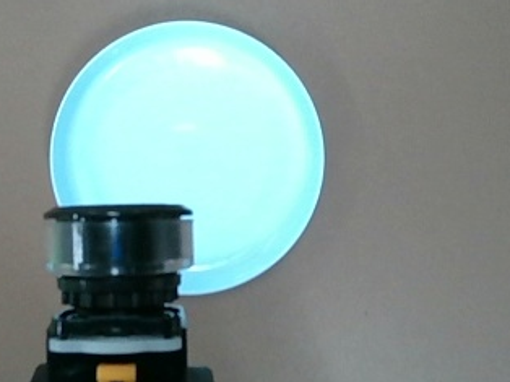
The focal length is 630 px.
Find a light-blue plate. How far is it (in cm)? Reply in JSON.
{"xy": [187, 114], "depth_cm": 43.5}
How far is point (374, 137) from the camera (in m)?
0.43
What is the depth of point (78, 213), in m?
0.14
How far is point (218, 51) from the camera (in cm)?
42.4
